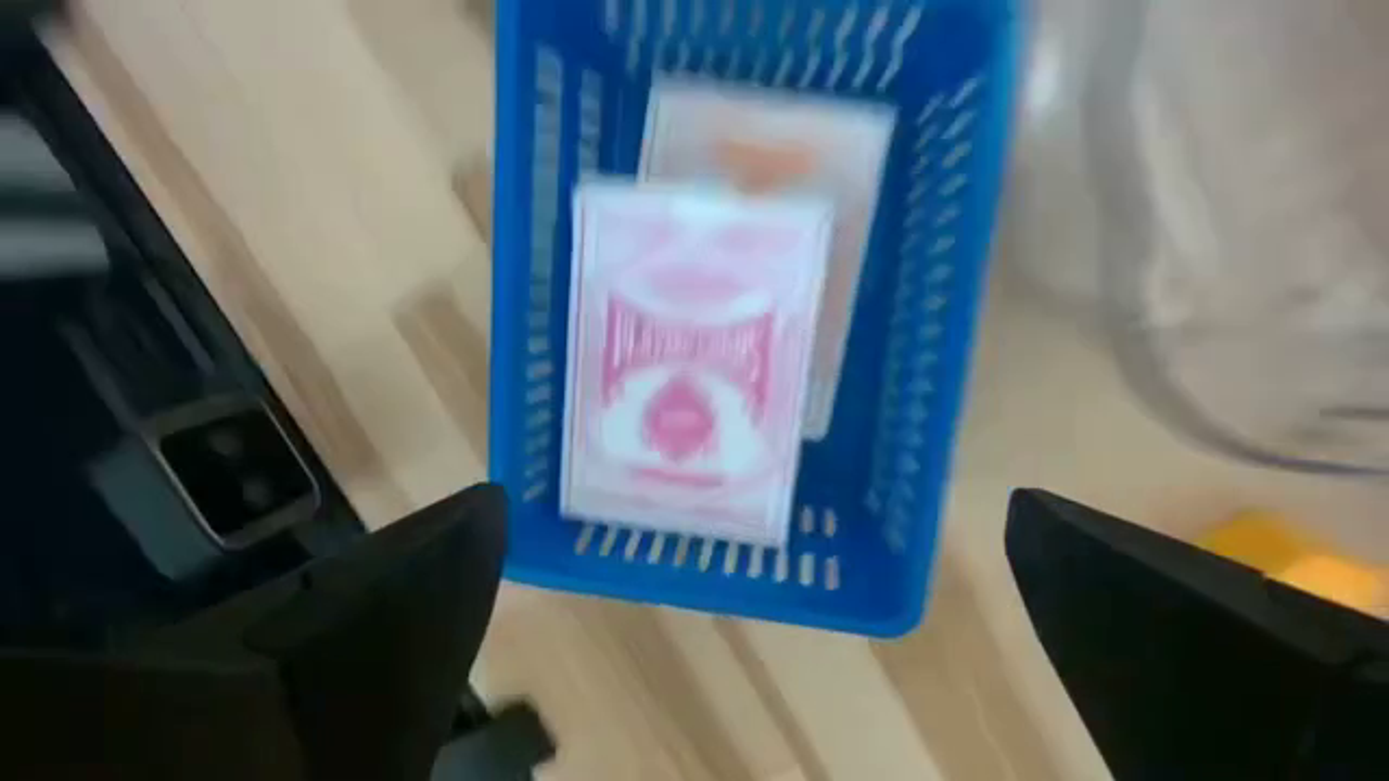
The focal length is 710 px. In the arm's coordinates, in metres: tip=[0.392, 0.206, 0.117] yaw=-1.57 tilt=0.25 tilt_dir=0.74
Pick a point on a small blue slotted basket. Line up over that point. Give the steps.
Small blue slotted basket: pixel (943, 326)
Spot straight below the gripper: (785, 418)
Error right in the picture ≈ 0.036 m
Error up in the picture ≈ 0.026 m
Picture right, in the arm's axes = (cos(yaw), sin(yaw)) = (cos(-1.57), sin(-1.57)) = (0.001, -1.000)
Picture up, in the arm's axes = (-sin(yaw), cos(yaw)) = (1.000, 0.001)
Move = error right * picture right + error up * picture up = 0.036 * (0.001, -1.000) + 0.026 * (1.000, 0.001) = (0.026, -0.036) m
Goal = tip + move = (0.392, 0.206) + (0.026, -0.036) = (0.418, 0.170) m
Distance to move = sqrt(0.026^2 + (-0.036)^2) = 0.044 m
Lined up before moving (within 0.02 m)? 0.044 >= 0.02, so no
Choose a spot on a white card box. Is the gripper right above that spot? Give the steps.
White card box: pixel (695, 380)
Spot straight below the gripper: (785, 418)
Error right in the picture ≈ -0.024 m
Error up in the picture ≈ 0.010 m
Picture right, in the arm's axes = (cos(yaw), sin(yaw)) = (cos(-1.57), sin(-1.57)) = (0.001, -1.000)
Picture up, in the arm's axes = (-sin(yaw), cos(yaw)) = (1.000, 0.001)
Move = error right * picture right + error up * picture up = -0.024 * (0.001, -1.000) + 0.010 * (1.000, 0.001) = (0.010, 0.024) m
Goal = tip + move = (0.392, 0.206) + (0.010, 0.024) = (0.402, 0.230) m
Distance to move = sqrt(0.010^2 + 0.024^2) = 0.026 m
Lined up (within 0.02 m)? 0.026 >= 0.02, so no
